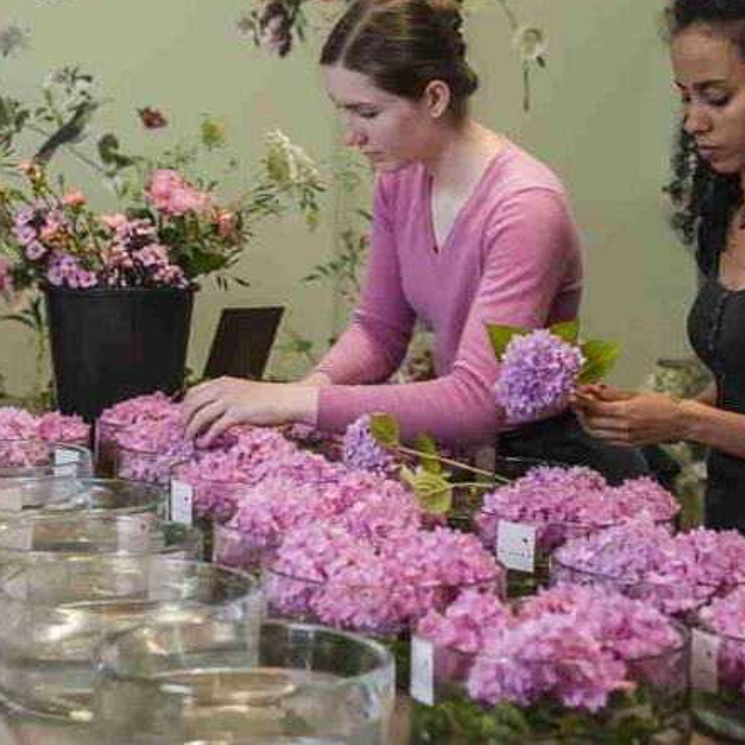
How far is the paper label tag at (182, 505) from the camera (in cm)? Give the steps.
Edge pixels: (181, 480), (181, 524)
Actual size ≈ 4.3 cm
Size in pixels = 524 - 480 = 44 px
Focal length ≈ 1890 px
Distance from the camera = focal length · actual size / size in pixels = 1890 · 4.3 / 44 = 184.7 cm
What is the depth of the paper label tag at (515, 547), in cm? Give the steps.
Edge pixels: (516, 522), (516, 571)
Actual size ≈ 4.3 cm
Size in pixels = 571 - 522 = 49 px
Distance from the camera = focal length · actual size / size in pixels = 1890 · 4.3 / 49 = 165.9 cm
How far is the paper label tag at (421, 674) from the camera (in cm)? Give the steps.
Edge pixels: (421, 638), (421, 704)
Actual size ≈ 4.4 cm
Size in pixels = 704 - 638 = 66 px
Distance from the camera = focal length · actual size / size in pixels = 1890 · 4.4 / 66 = 126.0 cm
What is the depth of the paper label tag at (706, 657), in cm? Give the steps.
Edge pixels: (705, 631), (702, 691)
Actual size ≈ 4.3 cm
Size in pixels = √((705 - 702)² + (691 - 631)²) = 60 px
Distance from the camera = focal length · actual size / size in pixels = 1890 · 4.3 / 60 = 135.4 cm
